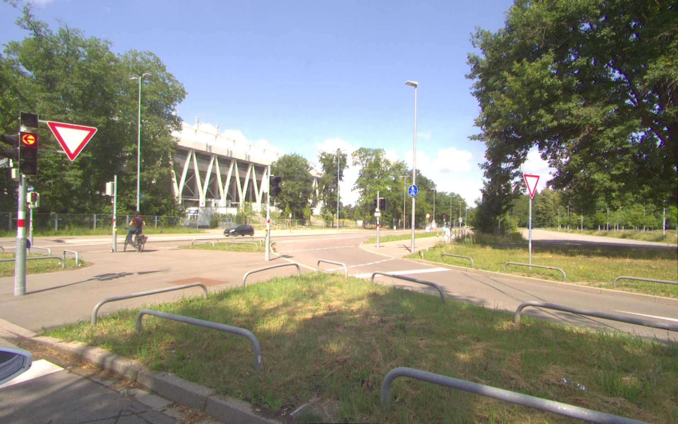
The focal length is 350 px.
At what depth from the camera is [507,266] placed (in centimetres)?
1160

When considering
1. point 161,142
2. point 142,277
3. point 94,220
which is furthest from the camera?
point 161,142

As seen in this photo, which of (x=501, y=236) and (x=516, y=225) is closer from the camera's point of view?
(x=501, y=236)

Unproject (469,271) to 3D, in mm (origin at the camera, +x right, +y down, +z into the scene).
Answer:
(4369, 1719, 11681)

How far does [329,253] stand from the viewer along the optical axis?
58.7ft

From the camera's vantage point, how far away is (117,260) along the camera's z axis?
12.3 metres

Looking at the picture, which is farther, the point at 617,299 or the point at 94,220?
the point at 94,220

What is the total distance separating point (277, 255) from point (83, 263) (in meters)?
7.11

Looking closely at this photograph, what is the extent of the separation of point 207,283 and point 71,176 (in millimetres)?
38595

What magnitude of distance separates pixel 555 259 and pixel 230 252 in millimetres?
14676

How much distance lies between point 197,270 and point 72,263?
4.12 meters

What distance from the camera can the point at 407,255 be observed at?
56.6ft

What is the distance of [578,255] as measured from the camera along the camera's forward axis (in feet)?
55.9

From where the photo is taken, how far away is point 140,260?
12341mm

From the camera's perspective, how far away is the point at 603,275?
995 centimetres

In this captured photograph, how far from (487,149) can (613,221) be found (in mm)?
62559

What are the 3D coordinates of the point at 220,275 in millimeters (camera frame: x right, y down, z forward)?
(-3205, 1475, 9313)

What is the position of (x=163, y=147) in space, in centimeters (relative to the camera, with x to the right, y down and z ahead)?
(-2249, -871, 4439)

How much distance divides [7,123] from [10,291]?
127 ft

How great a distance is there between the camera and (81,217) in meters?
38.1

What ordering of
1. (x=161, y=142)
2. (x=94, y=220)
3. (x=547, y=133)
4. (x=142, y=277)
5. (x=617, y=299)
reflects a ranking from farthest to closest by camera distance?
1. (x=161, y=142)
2. (x=94, y=220)
3. (x=547, y=133)
4. (x=142, y=277)
5. (x=617, y=299)

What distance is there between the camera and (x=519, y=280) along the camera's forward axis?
10003 millimetres

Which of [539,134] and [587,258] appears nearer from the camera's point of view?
[587,258]
